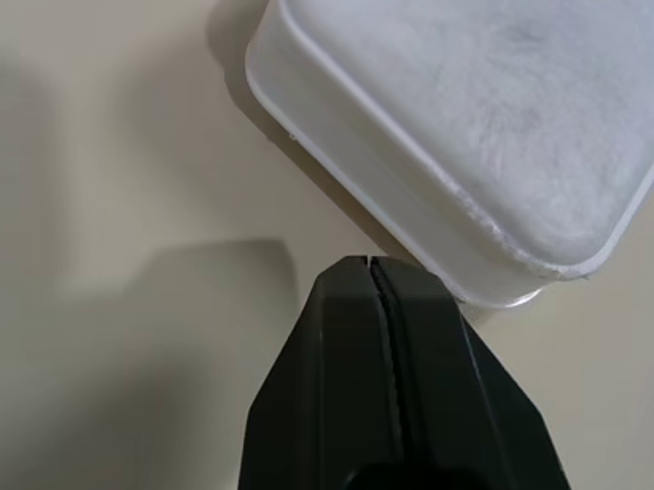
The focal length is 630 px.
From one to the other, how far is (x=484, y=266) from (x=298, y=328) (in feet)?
0.188

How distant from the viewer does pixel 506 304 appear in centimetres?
13.0

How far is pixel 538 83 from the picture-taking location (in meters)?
0.124

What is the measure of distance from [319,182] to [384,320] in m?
0.067

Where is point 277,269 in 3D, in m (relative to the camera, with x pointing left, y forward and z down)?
(0.010, 0.127, 0.005)

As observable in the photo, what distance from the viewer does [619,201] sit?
4.77 inches

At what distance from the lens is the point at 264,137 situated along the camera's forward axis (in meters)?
0.136

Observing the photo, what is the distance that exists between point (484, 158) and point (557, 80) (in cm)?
3.0

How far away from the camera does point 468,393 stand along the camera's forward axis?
0.208ft

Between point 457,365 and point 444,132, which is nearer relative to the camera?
point 457,365

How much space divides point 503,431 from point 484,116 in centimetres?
7.1

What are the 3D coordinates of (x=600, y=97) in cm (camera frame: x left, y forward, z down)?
(-5.8, 13.0, -3.1)

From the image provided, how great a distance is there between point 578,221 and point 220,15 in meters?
0.092

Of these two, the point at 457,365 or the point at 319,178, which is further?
the point at 319,178

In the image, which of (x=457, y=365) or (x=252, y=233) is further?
(x=252, y=233)

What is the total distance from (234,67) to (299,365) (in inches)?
3.59

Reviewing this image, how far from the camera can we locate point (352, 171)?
0.416 ft

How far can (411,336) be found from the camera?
0.227 ft

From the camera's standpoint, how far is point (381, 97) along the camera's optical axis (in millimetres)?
112

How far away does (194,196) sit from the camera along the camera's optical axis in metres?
0.127

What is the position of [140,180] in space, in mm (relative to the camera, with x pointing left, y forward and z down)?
(38, 124, -13)
